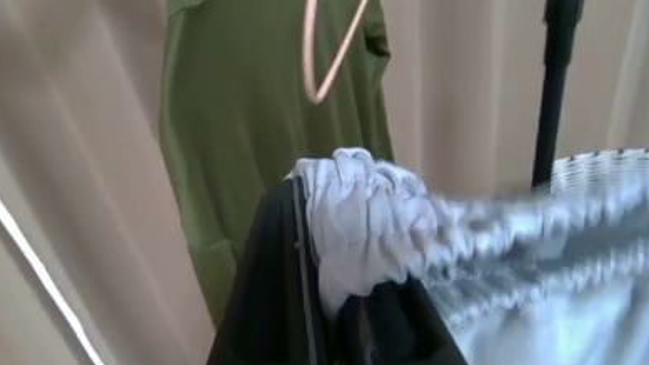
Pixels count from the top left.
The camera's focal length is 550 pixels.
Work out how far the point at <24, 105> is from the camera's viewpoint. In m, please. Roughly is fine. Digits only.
0.51
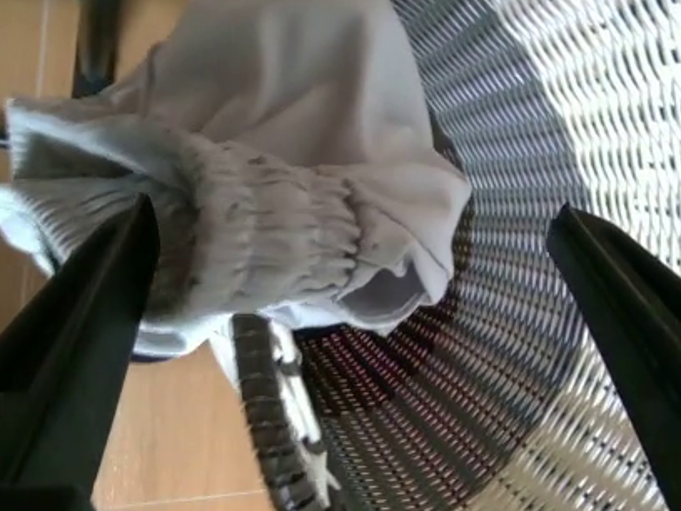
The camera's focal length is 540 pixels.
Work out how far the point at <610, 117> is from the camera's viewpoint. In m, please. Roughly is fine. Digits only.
0.41
